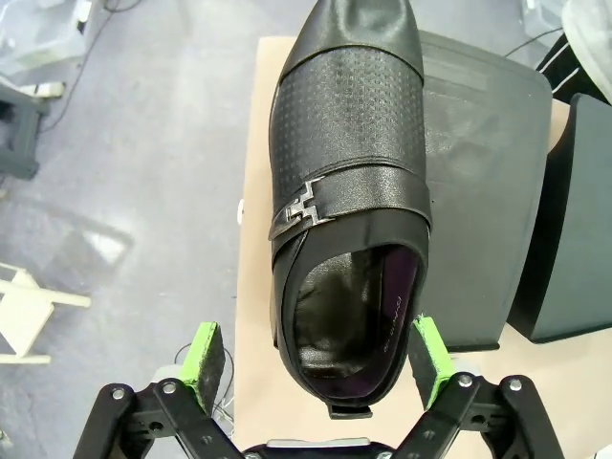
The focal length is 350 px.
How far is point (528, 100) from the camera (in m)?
0.224
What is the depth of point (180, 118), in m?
1.135
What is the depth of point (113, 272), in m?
1.125
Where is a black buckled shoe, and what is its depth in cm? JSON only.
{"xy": [351, 222], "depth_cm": 14.9}
